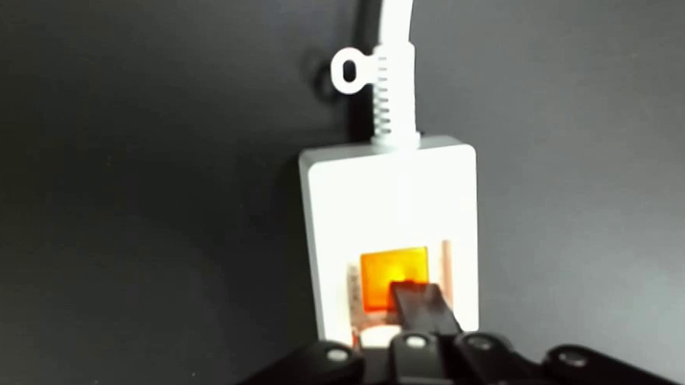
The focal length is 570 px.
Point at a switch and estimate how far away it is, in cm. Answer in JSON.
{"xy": [383, 270], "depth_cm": 17.1}
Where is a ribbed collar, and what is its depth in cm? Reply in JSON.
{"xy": [400, 92], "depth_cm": 16.7}
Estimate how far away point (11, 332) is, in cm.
20.2
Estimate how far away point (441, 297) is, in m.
0.156
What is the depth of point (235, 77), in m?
0.183
